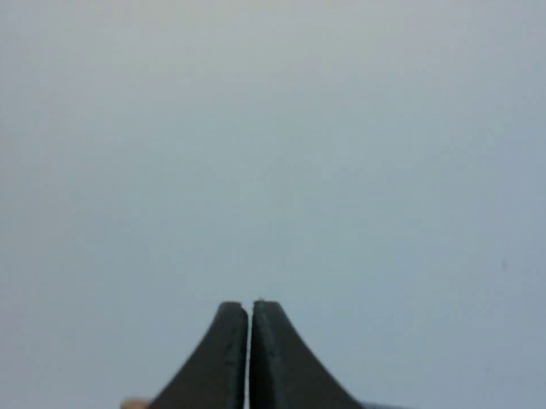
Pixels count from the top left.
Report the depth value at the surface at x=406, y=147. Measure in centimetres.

34.8 cm

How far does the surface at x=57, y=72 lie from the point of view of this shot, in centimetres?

34.7 cm

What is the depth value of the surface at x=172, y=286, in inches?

13.5 in

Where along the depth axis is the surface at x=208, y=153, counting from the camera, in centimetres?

34.6 cm

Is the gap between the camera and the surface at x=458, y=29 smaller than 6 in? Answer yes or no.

No

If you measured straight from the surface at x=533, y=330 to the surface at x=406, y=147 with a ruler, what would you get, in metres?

0.145 m

